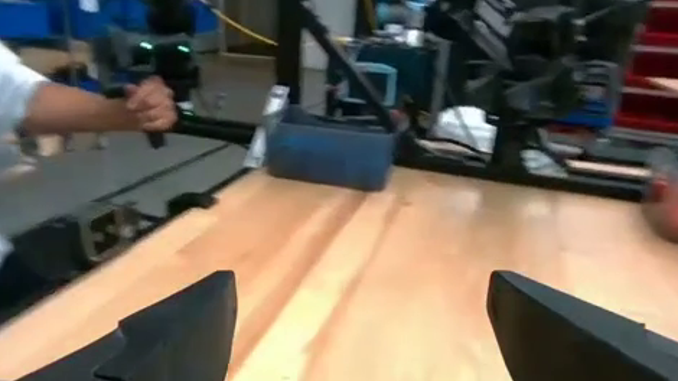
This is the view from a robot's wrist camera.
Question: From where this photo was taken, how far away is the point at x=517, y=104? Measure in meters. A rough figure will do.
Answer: It's roughly 0.50 m from the lens.

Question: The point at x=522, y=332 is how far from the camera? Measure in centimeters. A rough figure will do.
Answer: About 9 cm from the camera.

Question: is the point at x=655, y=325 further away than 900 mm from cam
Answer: No.

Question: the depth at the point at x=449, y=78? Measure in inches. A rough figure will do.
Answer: 111 in.

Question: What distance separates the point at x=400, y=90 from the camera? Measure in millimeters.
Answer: Close to 2731 mm.

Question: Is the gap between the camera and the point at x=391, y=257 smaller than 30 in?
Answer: Yes.

